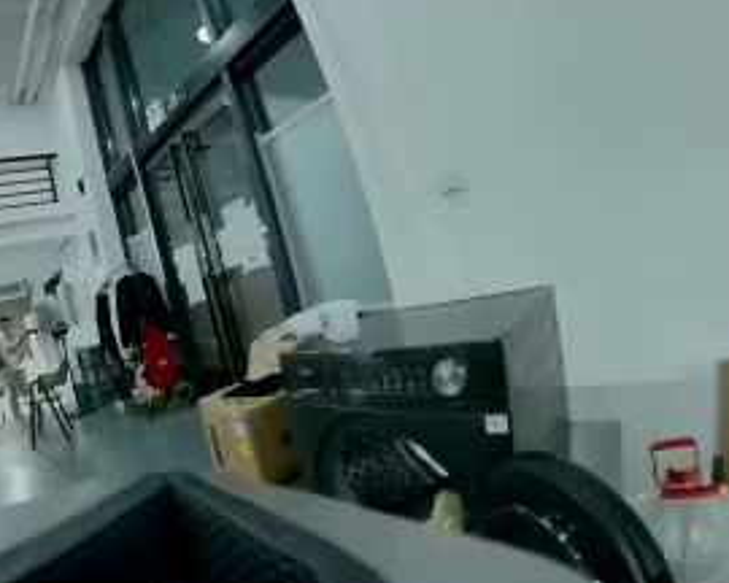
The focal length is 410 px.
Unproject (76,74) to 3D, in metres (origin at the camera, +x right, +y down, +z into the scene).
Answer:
(-3.532, -3.030, 4.021)

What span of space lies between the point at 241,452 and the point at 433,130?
1.663 metres

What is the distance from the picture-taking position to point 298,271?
2731 millimetres

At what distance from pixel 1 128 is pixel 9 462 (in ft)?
15.823

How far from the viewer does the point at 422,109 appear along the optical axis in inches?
64.60

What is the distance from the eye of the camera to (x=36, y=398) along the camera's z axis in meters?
2.874

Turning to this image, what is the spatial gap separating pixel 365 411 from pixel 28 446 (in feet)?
12.001

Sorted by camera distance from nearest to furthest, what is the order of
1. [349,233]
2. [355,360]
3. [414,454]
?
[355,360] < [414,454] < [349,233]

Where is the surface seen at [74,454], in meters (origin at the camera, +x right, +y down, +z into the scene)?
(-2.203, 1.418, 2.578)

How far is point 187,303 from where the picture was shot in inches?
143.85

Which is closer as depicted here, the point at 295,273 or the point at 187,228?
the point at 295,273

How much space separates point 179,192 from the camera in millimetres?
3279

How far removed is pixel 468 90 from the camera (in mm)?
1522

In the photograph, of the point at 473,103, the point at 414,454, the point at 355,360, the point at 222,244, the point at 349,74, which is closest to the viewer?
the point at 355,360

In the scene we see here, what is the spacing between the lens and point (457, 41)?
148.3 centimetres

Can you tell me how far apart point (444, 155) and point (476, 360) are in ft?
3.468

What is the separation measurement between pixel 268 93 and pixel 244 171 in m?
0.591

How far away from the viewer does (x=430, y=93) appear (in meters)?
1.602

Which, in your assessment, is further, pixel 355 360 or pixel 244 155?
pixel 244 155

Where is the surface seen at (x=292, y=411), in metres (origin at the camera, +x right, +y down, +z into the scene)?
(-0.182, 0.335, 1.120)

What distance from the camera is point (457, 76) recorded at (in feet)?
5.005

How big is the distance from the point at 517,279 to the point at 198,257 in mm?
2579

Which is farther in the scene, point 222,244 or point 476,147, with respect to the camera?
point 222,244
